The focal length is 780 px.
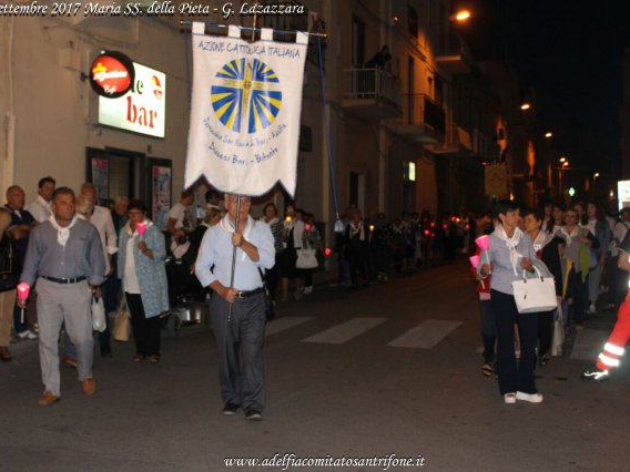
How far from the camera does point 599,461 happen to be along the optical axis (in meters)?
5.52

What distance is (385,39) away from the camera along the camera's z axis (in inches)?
1150

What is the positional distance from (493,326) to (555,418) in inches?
75.7

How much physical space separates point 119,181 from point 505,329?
379 inches

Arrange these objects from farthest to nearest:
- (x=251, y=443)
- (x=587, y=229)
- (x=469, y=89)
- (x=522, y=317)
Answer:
(x=469, y=89) > (x=587, y=229) > (x=522, y=317) > (x=251, y=443)

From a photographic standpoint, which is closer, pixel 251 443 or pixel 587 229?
pixel 251 443

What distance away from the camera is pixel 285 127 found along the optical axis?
22.5ft

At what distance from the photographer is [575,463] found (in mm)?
5464

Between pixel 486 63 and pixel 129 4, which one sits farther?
pixel 486 63

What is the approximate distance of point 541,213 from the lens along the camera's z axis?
30.3ft

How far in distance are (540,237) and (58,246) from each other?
5.39 metres

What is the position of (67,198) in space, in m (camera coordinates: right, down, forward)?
(-2.30, -0.35, 7.31)

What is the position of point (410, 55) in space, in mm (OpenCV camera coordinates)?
(4036, -7581, 32925)

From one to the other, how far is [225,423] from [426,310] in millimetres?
8021

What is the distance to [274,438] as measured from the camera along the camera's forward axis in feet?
19.8

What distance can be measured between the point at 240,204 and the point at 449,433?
99.8 inches

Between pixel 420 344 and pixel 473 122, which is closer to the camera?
pixel 420 344

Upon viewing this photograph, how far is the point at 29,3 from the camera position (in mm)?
12341

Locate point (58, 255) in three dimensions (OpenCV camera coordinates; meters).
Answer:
(-2.38, 0.18, 7.30)

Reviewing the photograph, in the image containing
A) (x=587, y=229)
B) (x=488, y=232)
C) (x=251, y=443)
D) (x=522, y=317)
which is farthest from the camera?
(x=587, y=229)

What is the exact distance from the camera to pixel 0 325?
9128mm

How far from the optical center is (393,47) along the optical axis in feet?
98.7

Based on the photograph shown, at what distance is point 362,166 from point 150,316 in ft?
61.3
